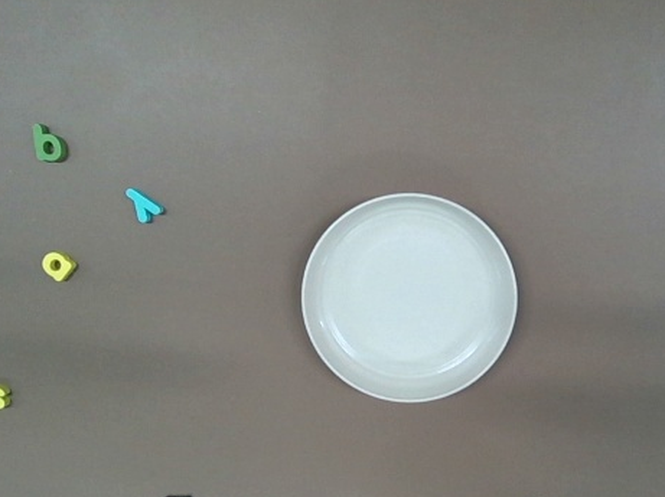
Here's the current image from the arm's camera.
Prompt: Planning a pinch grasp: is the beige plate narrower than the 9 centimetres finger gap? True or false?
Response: False

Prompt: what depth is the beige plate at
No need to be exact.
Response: Approximately 53 centimetres.

